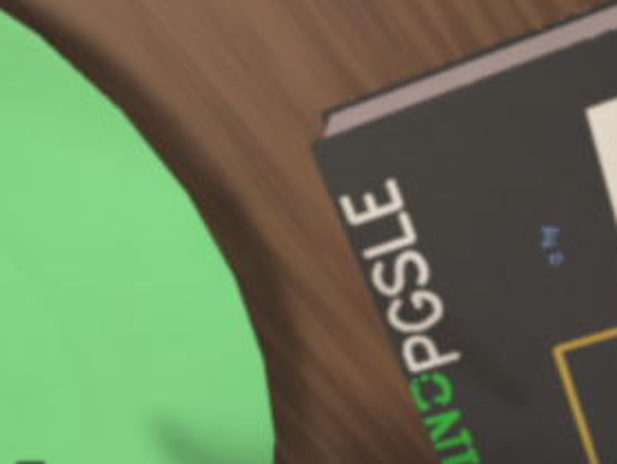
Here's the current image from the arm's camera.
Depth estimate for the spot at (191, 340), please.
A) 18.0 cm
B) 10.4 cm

A)

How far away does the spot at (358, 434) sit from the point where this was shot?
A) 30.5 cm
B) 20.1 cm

B)

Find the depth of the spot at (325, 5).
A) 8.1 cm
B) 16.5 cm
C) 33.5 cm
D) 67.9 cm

B)

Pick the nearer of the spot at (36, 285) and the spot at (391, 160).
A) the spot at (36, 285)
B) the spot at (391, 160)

B)

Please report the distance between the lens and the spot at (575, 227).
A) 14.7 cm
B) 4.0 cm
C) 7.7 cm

A)

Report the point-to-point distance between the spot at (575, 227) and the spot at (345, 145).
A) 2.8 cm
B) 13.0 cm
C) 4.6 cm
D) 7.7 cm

C)

